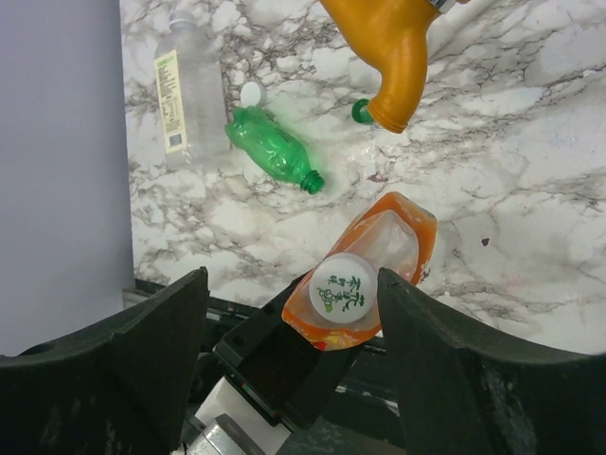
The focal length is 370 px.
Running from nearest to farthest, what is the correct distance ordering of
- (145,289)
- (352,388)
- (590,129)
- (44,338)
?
(590,129)
(352,388)
(44,338)
(145,289)

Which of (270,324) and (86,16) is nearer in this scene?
(270,324)

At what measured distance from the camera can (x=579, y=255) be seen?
1.213 feet

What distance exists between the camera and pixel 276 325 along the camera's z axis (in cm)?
26.6

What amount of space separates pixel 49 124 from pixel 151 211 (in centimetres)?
22.6

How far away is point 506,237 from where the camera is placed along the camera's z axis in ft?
1.321

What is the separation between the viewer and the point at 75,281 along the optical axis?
0.702m

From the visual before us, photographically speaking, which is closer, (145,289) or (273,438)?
(273,438)

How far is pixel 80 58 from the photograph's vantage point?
0.683 m

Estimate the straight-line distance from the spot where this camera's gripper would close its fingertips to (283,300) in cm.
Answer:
12.9

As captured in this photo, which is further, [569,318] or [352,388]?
[352,388]

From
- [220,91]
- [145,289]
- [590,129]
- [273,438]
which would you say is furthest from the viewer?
[145,289]

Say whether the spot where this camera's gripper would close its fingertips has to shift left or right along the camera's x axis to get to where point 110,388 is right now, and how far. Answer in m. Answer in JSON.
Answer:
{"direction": "left", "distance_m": 0.034}

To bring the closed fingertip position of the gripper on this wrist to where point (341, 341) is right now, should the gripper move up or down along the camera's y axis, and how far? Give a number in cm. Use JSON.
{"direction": "down", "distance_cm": 5.1}

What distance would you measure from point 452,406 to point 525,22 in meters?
0.432

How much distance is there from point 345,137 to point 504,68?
19.3 centimetres

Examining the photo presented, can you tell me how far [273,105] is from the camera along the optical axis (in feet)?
1.773

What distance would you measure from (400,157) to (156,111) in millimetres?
464

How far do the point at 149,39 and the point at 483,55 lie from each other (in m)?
0.567

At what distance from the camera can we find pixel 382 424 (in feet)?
1.659

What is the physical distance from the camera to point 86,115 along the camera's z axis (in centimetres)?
69.7

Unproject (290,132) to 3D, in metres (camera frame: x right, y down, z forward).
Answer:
(-0.022, -0.140, 0.531)

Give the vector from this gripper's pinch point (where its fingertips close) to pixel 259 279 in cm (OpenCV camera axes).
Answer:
(-6.7, 5.8, 44.4)

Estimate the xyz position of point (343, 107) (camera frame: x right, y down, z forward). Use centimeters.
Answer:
(4.9, -16.0, 48.4)

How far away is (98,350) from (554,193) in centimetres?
42.6

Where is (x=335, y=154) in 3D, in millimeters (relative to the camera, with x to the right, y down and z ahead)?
(40, -102, 498)

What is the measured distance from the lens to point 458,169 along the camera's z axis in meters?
0.420
